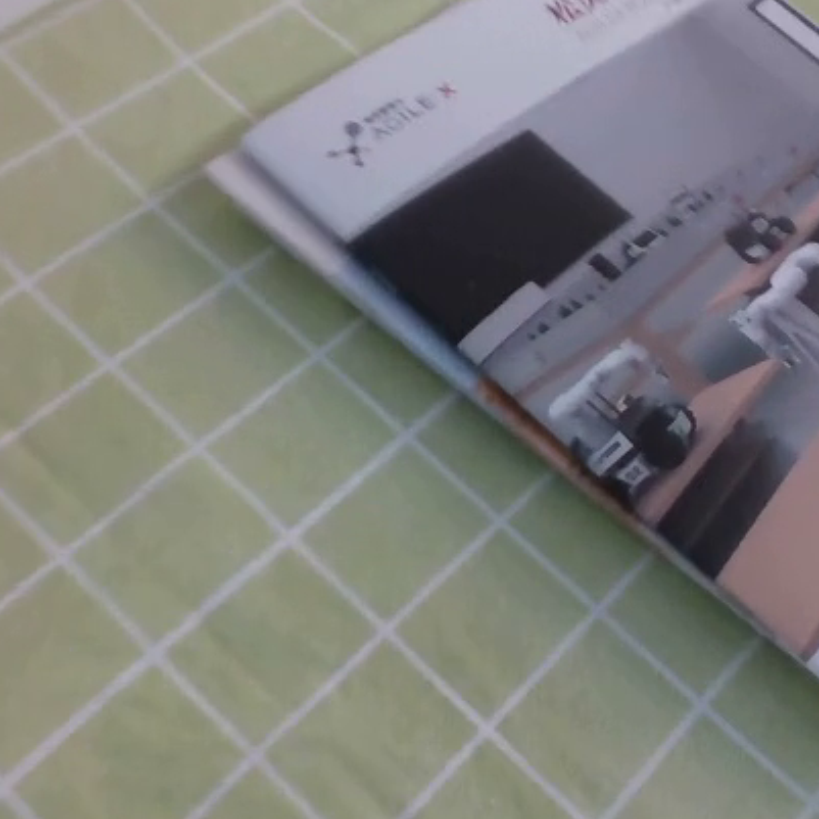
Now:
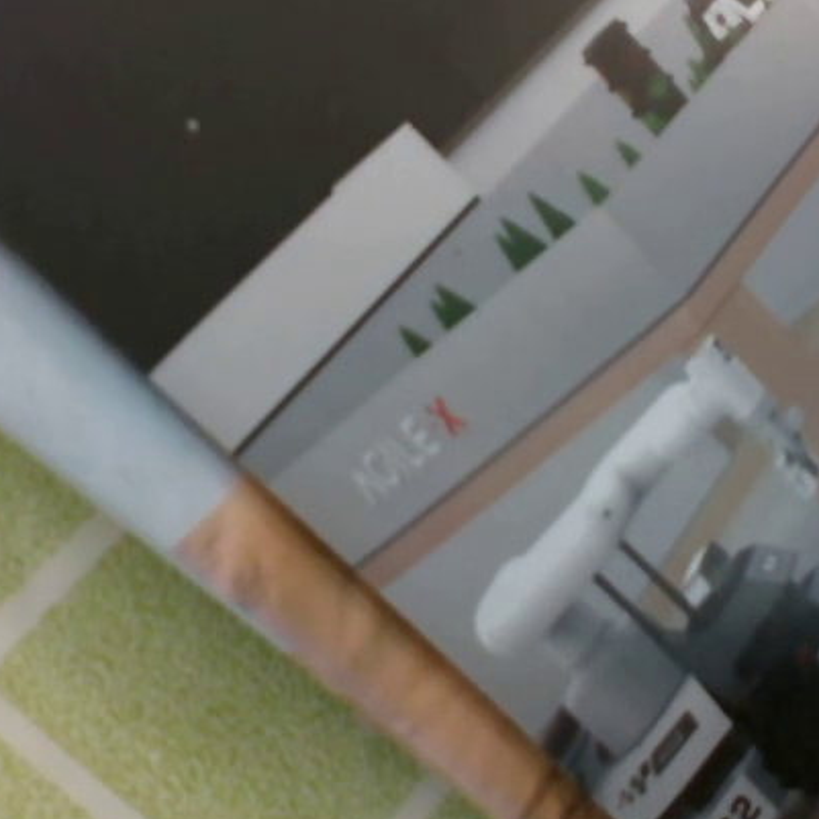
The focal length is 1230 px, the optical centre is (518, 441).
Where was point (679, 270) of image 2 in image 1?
[618, 320]
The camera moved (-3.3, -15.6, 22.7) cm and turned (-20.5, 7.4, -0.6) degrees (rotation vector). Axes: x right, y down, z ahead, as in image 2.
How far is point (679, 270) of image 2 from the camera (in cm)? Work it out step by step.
In image 1: (618, 320)
Lens distortion: small
With the camera's turn undone = (618, 320) rotated by (20.5, -7.4, 0.6) degrees = (463, -161)
Shift in y = -161 − 270 = -431 px
Pixels from centre = -161 − 441 = -602 px
Depth = (focal length × move down − pixels from centre × move ahead) ÷ shift = (1230 × (-15.6) − (-602) × 22.7) ÷ (-431) = (-19188 − (-13665.4)) ÷ (-431) = -5522.6 ÷ (-431) = 12.8 cm
